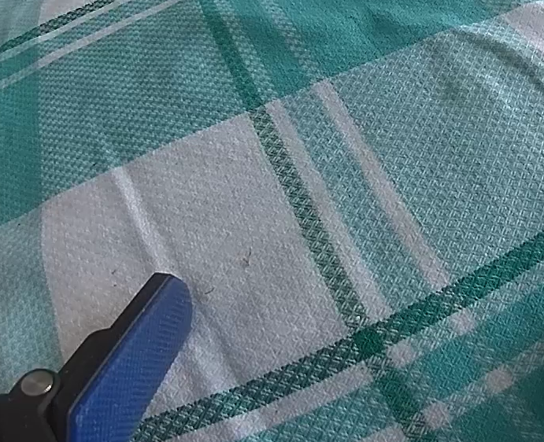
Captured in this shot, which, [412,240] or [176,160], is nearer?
[412,240]

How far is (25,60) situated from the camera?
0.190 meters

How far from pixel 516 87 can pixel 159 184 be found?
0.113m

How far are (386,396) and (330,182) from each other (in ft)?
0.192

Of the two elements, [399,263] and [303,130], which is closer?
[399,263]

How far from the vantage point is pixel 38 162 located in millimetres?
159

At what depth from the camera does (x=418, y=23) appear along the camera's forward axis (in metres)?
0.152

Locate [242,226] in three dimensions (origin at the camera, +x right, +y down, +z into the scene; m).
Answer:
(-0.008, 0.002, 0.131)

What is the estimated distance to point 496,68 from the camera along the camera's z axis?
135 mm

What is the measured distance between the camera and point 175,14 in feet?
0.590

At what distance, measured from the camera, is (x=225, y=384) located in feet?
0.368

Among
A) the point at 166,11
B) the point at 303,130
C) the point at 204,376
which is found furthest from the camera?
the point at 166,11

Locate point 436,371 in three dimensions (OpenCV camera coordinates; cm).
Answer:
(3.5, 3.5, 10.2)

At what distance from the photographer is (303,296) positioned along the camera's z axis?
118 mm

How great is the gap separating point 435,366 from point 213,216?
70 millimetres

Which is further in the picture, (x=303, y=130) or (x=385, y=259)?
(x=303, y=130)

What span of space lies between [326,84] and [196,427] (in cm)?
10.6

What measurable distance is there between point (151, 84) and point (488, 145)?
0.375 ft

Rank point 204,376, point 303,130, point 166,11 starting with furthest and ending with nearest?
point 166,11 → point 303,130 → point 204,376

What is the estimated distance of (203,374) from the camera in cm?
11.4

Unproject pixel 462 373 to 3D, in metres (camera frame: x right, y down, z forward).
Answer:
(0.041, 0.036, 0.101)

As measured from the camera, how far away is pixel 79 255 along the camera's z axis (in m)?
0.137

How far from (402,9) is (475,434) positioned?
13.9cm
